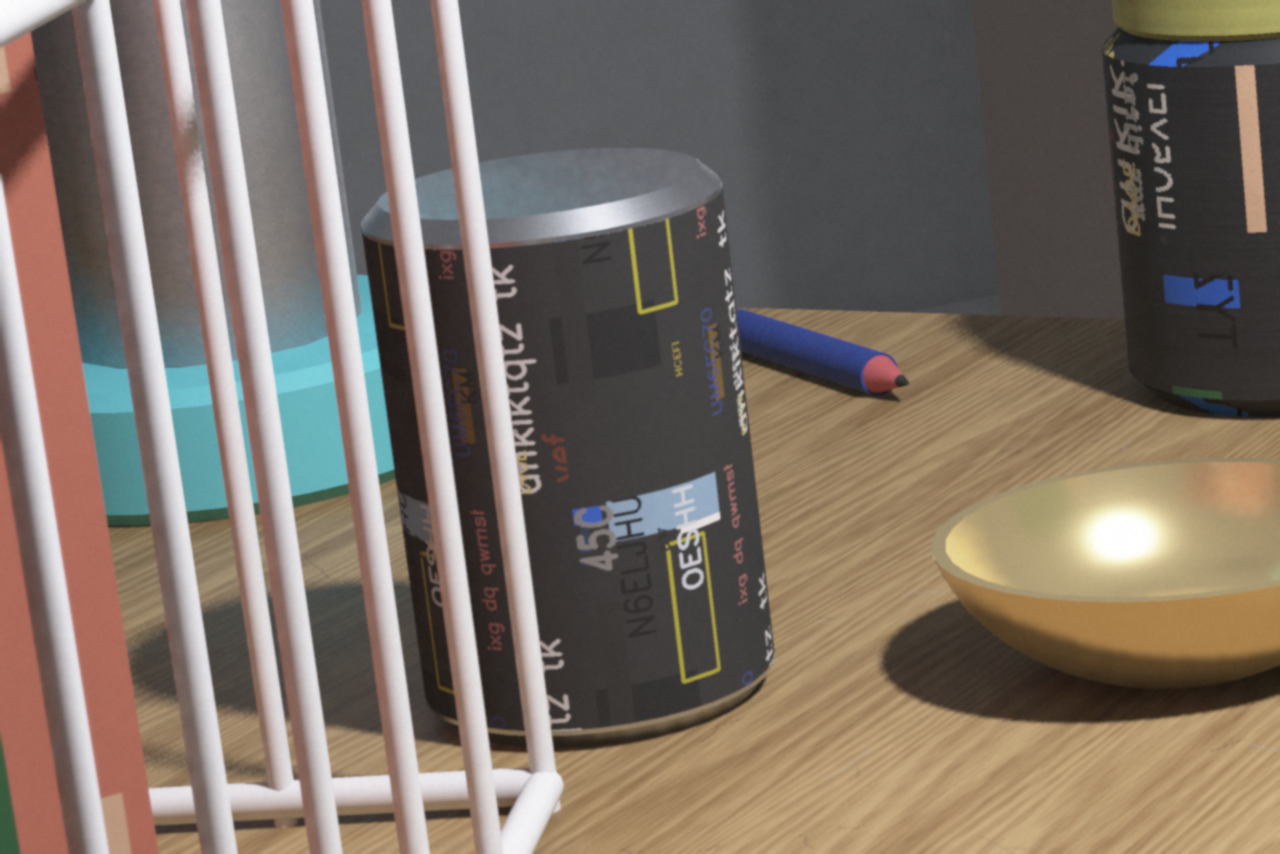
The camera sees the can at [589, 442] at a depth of 76 cm.
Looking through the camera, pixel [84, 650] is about 55 cm away.
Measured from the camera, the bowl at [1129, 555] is 83 cm away.
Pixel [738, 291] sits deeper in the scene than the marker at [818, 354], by 321 cm.
